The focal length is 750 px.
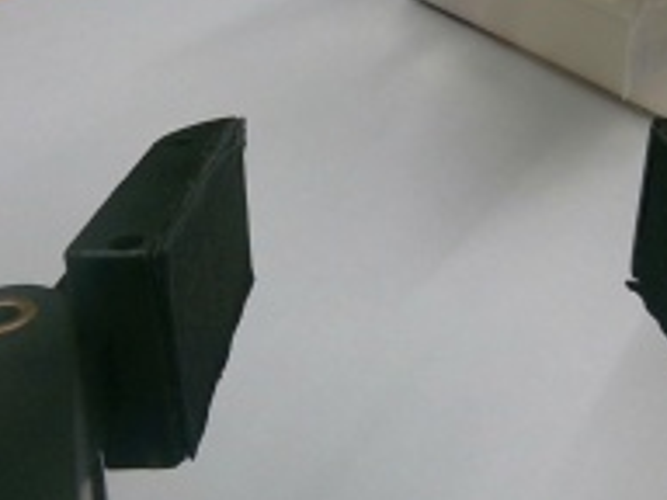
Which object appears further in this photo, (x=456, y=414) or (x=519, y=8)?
(x=519, y=8)

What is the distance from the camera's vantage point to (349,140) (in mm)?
345

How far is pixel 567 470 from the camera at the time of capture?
0.809 ft

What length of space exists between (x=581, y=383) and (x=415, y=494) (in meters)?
0.077

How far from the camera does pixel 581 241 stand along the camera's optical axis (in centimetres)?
31.6

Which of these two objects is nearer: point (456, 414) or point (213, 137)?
point (213, 137)

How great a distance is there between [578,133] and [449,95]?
67mm

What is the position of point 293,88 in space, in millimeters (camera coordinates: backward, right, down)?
(-366, -19, -79)

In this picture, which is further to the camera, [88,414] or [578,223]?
[578,223]

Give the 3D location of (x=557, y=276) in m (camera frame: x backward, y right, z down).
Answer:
(-0.302, 0.092, 0.011)

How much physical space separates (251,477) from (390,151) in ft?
0.537

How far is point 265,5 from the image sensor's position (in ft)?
1.356

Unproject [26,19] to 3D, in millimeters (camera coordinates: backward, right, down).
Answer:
(-385, -153, -116)

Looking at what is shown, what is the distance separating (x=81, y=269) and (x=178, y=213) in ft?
0.038

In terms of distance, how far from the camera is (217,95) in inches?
14.12

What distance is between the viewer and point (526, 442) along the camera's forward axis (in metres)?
0.253

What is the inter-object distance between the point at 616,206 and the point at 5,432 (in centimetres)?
31.2

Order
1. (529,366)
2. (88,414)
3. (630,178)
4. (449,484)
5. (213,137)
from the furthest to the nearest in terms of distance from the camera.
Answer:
1. (630,178)
2. (529,366)
3. (449,484)
4. (213,137)
5. (88,414)

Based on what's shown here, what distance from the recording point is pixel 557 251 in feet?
1.020

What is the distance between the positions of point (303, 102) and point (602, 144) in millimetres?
148

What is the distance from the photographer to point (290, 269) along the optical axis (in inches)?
11.51

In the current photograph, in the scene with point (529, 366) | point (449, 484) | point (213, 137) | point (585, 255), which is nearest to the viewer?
point (213, 137)

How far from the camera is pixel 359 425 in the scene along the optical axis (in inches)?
9.96
